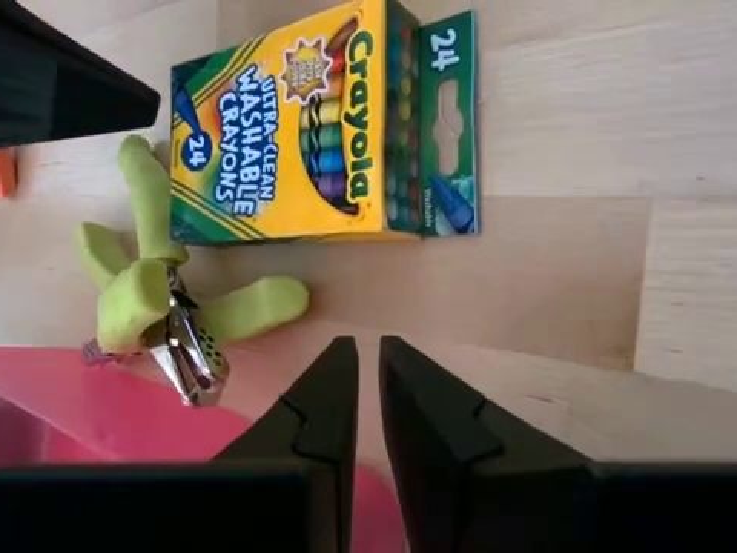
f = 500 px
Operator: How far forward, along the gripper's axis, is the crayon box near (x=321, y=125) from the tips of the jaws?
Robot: roughly 7.1 cm
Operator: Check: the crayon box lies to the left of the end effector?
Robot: yes
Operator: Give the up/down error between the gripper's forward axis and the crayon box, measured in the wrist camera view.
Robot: up by 4.4 cm
